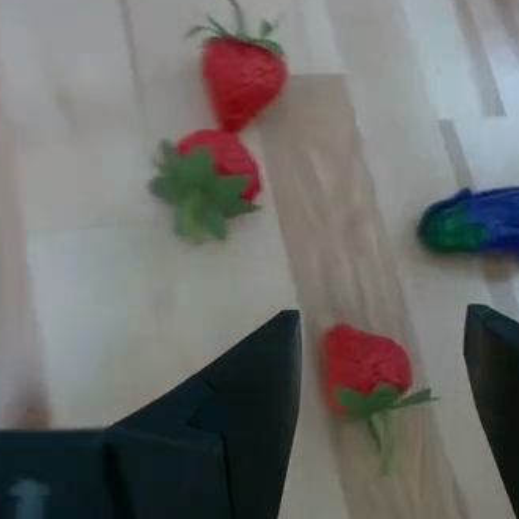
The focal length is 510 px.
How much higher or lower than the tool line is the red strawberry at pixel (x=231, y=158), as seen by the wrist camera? 0.023 m up.
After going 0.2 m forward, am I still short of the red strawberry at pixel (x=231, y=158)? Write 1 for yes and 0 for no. 0
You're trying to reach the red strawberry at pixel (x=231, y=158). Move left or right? Left.
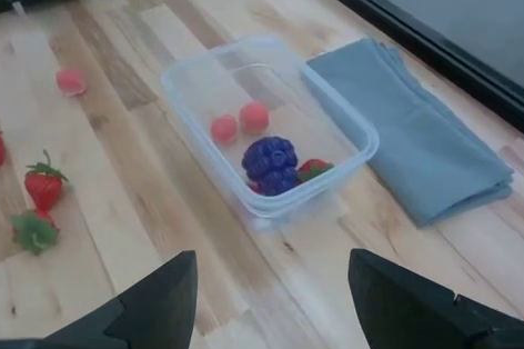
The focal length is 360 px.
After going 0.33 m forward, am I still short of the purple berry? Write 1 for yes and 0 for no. 0
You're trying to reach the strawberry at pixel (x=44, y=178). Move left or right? Left.
